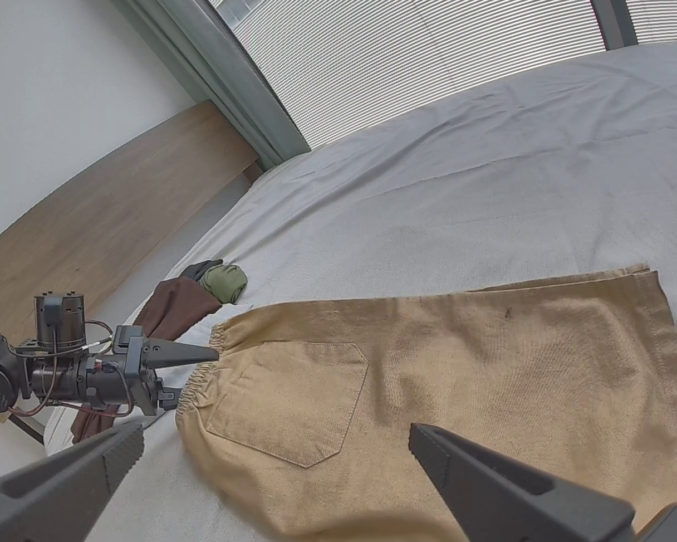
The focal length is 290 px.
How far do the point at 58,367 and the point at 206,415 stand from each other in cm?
18.5

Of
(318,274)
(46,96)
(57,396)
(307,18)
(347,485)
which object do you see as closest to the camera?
(347,485)

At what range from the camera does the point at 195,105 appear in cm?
112.8

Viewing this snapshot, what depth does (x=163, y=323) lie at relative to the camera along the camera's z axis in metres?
0.482

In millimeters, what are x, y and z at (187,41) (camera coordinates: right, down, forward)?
(-607, -1032, 959)

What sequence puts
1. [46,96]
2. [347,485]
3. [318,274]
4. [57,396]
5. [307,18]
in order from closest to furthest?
[347,485] → [57,396] → [318,274] → [46,96] → [307,18]

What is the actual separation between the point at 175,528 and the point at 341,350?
0.255 meters

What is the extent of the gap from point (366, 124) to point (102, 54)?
47.97 inches

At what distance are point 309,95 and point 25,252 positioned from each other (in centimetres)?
125.4

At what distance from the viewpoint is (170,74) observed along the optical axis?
109.7 centimetres

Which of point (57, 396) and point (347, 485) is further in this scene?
point (57, 396)

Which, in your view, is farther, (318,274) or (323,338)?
(318,274)

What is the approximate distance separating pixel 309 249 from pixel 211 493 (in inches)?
15.88

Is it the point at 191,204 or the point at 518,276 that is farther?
the point at 191,204

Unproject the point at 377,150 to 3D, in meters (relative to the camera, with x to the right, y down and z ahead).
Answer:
(0.116, -0.331, 0.780)

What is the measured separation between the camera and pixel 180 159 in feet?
3.385

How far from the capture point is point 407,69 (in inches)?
39.28

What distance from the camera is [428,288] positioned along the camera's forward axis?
31.6 centimetres

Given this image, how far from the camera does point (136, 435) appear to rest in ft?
0.231

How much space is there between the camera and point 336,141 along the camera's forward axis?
1.142 meters

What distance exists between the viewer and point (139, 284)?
841 mm

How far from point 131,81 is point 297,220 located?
3.636 feet

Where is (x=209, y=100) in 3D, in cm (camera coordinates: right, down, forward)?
(-58.7, -84.0, 119.1)
